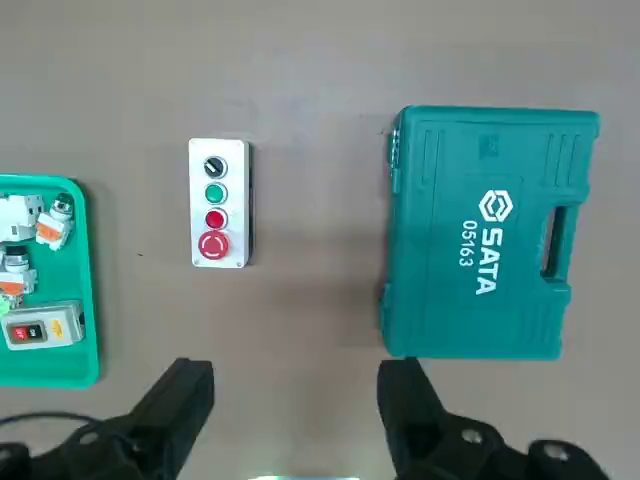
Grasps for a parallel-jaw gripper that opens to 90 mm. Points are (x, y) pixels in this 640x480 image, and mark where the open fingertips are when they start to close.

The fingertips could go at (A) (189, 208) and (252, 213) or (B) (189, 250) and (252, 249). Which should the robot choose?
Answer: A

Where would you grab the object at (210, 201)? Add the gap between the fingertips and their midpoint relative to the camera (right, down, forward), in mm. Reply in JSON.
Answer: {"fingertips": [[188, 202], [254, 204]], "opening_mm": 90, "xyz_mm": [-138, -55, 525]}

